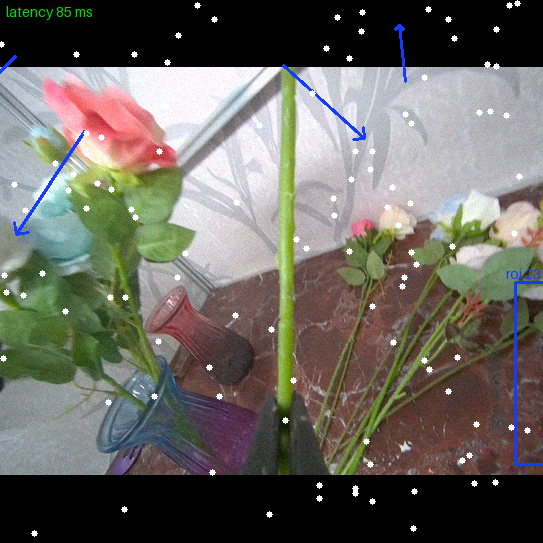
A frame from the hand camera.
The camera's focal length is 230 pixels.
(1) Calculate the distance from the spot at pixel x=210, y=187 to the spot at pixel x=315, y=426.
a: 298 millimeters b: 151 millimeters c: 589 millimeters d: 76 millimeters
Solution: c: 589 millimeters
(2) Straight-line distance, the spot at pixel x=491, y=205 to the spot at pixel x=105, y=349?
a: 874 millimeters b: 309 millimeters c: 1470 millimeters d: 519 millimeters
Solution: d: 519 millimeters
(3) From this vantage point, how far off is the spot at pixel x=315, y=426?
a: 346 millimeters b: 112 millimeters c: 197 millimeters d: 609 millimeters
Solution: a: 346 millimeters
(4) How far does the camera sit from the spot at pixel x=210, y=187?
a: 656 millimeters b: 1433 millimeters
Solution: a: 656 millimeters
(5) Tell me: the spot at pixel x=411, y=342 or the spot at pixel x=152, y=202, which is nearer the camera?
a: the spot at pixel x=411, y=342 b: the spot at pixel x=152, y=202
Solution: b: the spot at pixel x=152, y=202
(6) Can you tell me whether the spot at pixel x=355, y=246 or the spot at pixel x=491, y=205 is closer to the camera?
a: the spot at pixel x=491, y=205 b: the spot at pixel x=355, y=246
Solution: a: the spot at pixel x=491, y=205
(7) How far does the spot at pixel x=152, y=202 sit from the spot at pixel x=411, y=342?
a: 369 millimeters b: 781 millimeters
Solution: a: 369 millimeters
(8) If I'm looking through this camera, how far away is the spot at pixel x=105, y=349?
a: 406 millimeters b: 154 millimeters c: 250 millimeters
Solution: c: 250 millimeters
